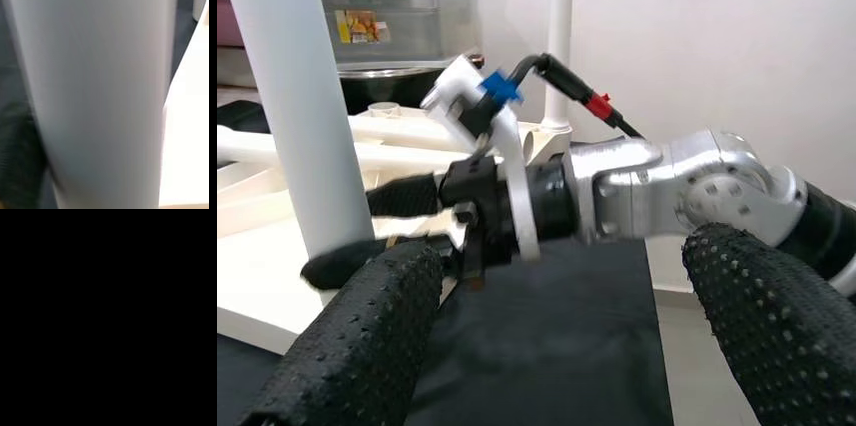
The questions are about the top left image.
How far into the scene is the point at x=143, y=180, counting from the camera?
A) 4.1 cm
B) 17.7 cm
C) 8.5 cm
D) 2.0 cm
C
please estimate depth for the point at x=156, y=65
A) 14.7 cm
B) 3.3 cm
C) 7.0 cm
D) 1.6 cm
C
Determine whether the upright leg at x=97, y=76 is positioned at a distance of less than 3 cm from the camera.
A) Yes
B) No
B
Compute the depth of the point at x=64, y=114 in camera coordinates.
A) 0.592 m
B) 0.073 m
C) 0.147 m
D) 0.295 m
B
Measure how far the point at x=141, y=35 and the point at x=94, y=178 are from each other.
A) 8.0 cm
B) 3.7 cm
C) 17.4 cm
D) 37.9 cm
B
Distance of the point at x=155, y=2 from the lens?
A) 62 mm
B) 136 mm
A
